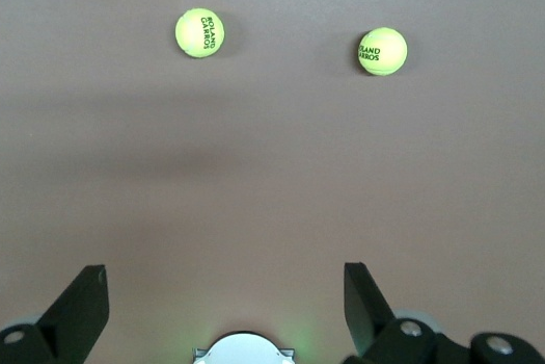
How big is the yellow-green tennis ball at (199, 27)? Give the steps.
Actual size ≈ 6.7 cm
Edge pixels: (199, 8), (199, 57)
Size in pixels = 57 − 8 = 49 px
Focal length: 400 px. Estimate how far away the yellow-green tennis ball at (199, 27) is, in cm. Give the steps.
Distance = focal length × actual size / size in pixels = 400 × 6.7 / 49 = 54.7 cm
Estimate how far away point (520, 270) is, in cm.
69.9
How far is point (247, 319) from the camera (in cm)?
72.6
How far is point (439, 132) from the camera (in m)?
0.642
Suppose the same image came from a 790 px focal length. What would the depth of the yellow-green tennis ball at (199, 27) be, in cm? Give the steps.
Distance = focal length × actual size / size in pixels = 790 × 6.7 / 49 = 108.0 cm
